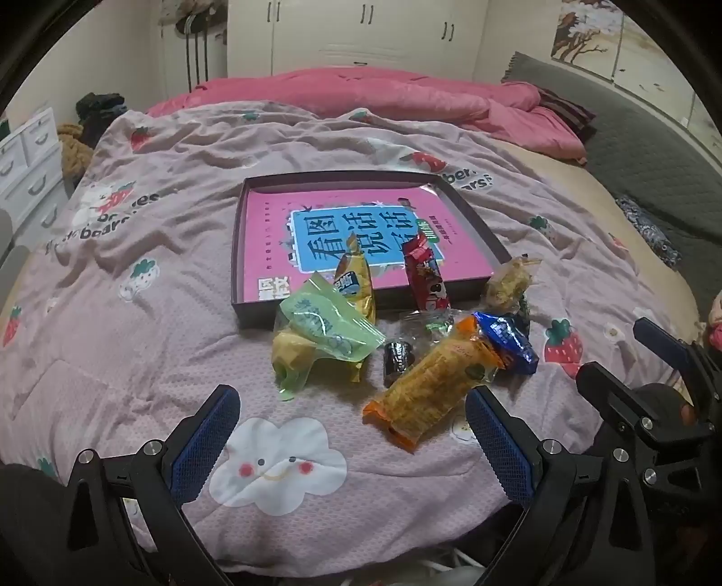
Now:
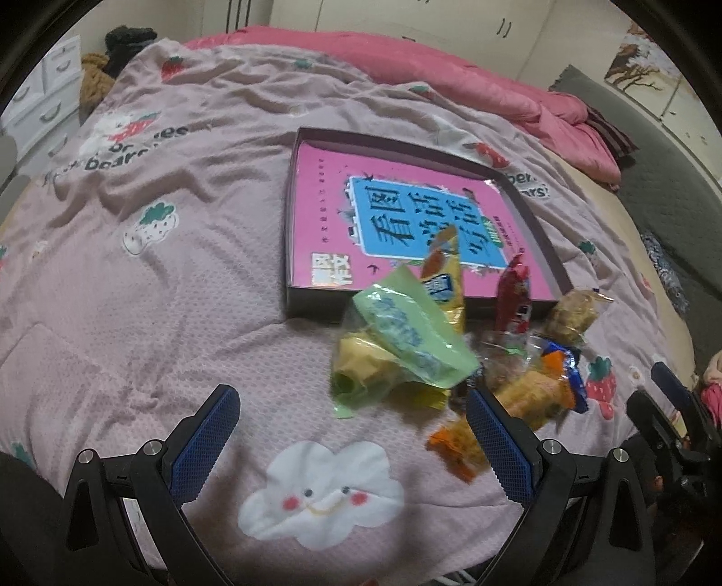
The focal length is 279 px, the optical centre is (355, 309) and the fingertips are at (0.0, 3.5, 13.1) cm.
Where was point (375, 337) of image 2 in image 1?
[295, 330]
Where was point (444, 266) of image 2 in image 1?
[348, 265]
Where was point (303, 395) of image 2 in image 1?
[255, 385]
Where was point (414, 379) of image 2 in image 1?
[327, 357]
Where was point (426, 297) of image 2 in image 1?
[336, 293]
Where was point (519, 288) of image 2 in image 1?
[421, 269]
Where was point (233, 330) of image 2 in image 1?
[201, 343]
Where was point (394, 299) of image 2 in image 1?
[310, 299]
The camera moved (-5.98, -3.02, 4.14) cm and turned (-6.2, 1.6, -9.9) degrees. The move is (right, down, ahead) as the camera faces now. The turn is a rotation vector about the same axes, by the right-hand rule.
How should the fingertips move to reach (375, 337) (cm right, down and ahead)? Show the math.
Match in image 1: (295, 330)
Lens distortion: small
Corrected for the turn = (295, 330) rotated by (6.2, -1.6, 9.9) degrees = (287, 289)
Disparity in x = 287 - 375 = -88 px
Pixels from centre = 287 - 355 = -68 px
Depth = (focal length * move right - pixels from centre * move ahead) / disparity = (279 * (-5.98) - (-68) * 4.14) / (-88) = (-1668.42 - (-281.52)) / (-88) = -1386.9 / (-88) = 15.8 cm
Right of the camera = (x - centre x) * depth / focal length = (375 - 355) * 15.8 / 279 = 1.1 cm
Down from the camera = (y - centre y) * depth / focal length = (337 - 309) * 15.8 / 279 = 1.6 cm
Offset = (right, down, depth) - fingertips = (1.1, 1.6, 15.8) - (0.0, 3.5, 13.1) = (1.1, -1.9, 2.7) cm
Between the fingers? no
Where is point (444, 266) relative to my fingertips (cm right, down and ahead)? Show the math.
Match in image 1: (348, 265)
Lens distortion: small
Corrected for the turn = (348, 265) rotated by (6.2, -1.6, 9.9) degrees = (350, 232)
Disparity in x = 350 - 444 = -94 px
Pixels from centre = 350 - 355 = -5 px
Depth = (focal length * move right - pixels from centre * move ahead) / disparity = (279 * (-5.98) - (-5) * 4.14) / (-94) = (-1668.42 - (-20.7)) / (-94) = -1647.72 / (-94) = 17.5 cm
Right of the camera: about 5.9 cm
Down from the camera: about -2.8 cm
Offset = (right, down, depth) - fingertips = (5.9, -2.8, 17.5) - (0.0, 3.5, 13.1) = (5.9, -6.3, 4.4) cm
Between the fingers? no
